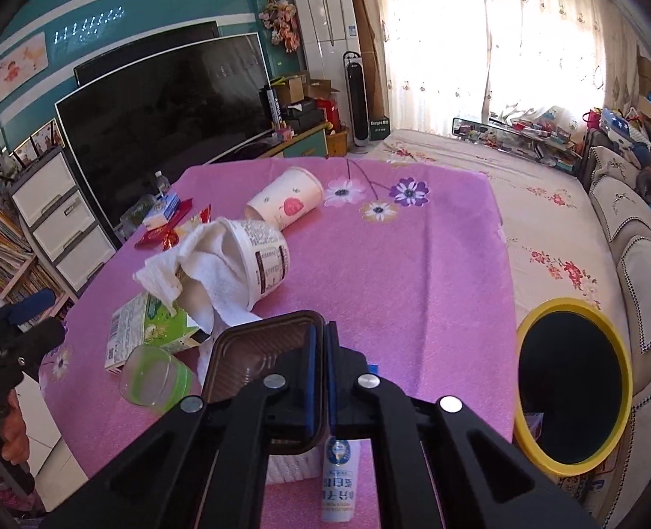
<question>What's the z-distance of point (352, 124) from the camera? Answer in a sentence.</question>
<answer>The distance from the camera to point (352, 124) is 2.16 metres.</answer>
<question>What's the z-distance of point (446, 78) from the camera? Answer in a sentence.</question>
<answer>The distance from the camera to point (446, 78) is 1.85 metres.</answer>
<question>What's the z-distance of point (488, 249) from the camera? Answer in a sentence.</question>
<answer>The distance from the camera to point (488, 249) is 0.26 metres.</answer>
<question>What's the z-distance of point (242, 65) from the camera? Answer in a sentence.</question>
<answer>The distance from the camera to point (242, 65) is 1.40 metres.</answer>
